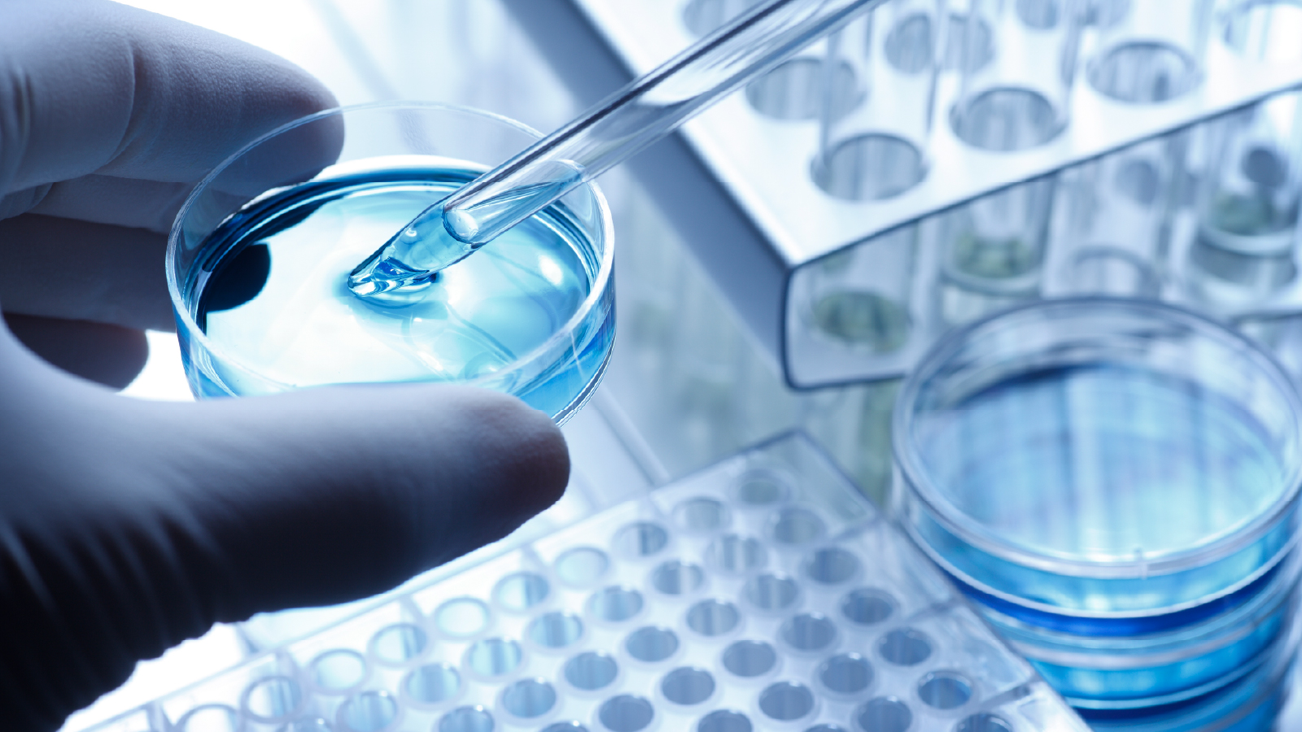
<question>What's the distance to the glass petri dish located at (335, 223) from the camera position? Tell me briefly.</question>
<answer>Maybe 29.8 centimetres.</answer>
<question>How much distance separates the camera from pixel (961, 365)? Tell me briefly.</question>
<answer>That's 37.1 centimetres.</answer>
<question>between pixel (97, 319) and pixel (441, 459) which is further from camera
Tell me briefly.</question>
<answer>I'd go with pixel (97, 319).</answer>
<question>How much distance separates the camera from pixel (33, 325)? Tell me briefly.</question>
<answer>It's 33.9 centimetres away.</answer>
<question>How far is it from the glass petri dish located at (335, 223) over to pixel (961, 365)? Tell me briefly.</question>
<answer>About 12.4 centimetres, straight-line.</answer>
